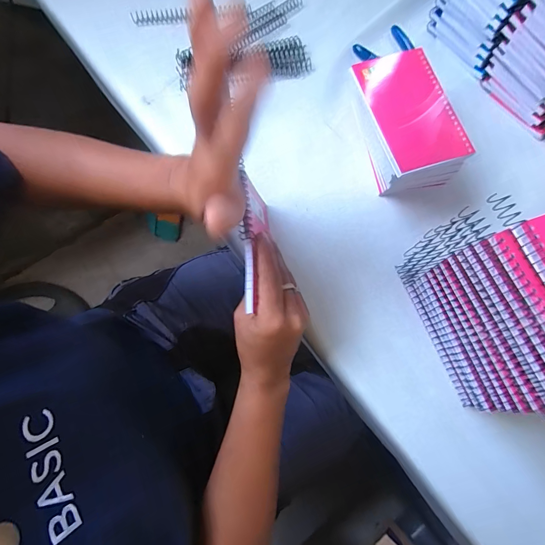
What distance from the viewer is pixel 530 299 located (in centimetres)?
20.7

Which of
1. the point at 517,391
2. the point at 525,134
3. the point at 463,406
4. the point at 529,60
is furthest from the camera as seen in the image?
the point at 525,134

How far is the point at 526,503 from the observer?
344 millimetres

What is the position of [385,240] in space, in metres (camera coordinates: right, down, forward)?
(0.125, -0.036, 0.354)

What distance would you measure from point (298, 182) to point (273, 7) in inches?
9.77

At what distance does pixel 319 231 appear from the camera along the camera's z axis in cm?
35.5

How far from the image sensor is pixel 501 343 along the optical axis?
245 millimetres

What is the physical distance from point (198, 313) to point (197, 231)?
2.549 feet

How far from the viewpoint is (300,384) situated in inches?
20.44

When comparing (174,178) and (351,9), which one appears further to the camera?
(351,9)

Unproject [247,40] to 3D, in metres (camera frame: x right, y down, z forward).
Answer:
(-0.032, -0.294, 0.404)

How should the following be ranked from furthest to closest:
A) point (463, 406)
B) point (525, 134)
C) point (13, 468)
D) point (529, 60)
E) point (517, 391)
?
point (525, 134) > point (529, 60) > point (463, 406) > point (517, 391) > point (13, 468)

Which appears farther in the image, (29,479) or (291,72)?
(291,72)

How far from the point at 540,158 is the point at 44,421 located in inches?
21.77

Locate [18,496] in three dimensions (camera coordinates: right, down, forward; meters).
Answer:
(-0.137, 0.121, 0.172)

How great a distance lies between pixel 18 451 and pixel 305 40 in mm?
499

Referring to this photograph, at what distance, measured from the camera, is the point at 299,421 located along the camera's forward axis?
1.612 ft

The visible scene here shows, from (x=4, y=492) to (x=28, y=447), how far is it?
2.2 centimetres

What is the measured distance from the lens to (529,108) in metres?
0.378

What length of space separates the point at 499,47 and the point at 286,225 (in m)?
0.318

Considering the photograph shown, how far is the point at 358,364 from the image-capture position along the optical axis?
1.048 ft

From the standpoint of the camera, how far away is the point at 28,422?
0.604 ft
